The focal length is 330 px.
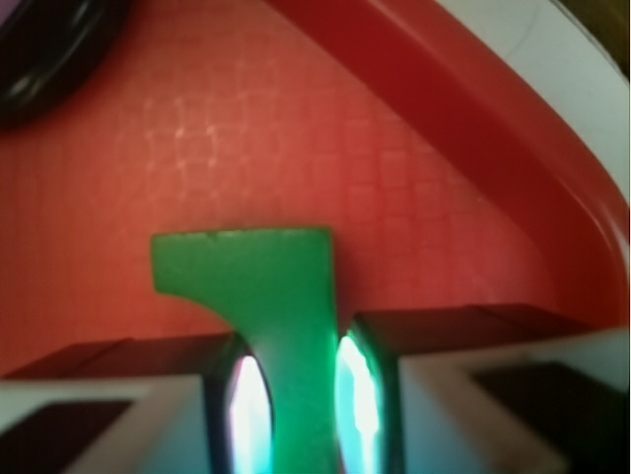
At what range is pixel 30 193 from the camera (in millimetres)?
90

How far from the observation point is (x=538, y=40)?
3.24 inches

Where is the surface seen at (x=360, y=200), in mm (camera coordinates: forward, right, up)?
(87, 16, 11)

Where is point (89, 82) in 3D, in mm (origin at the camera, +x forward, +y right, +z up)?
(88, -60, 46)

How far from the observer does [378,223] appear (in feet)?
0.28

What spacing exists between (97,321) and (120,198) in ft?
0.12

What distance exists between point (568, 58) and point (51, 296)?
0.16m

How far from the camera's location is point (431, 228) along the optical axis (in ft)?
0.28

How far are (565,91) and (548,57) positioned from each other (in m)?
0.01

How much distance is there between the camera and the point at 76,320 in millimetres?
90

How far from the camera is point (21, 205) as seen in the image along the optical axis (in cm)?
9.0

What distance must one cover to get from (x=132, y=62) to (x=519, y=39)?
108mm

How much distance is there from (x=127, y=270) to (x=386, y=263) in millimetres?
72

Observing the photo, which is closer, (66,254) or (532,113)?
(532,113)

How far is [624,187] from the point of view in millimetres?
82

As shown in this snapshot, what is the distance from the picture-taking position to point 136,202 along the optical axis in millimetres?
89

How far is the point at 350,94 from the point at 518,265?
65 mm

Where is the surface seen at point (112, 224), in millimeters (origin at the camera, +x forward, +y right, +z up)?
(89, -52, 5)

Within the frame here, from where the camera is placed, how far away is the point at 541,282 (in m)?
0.09
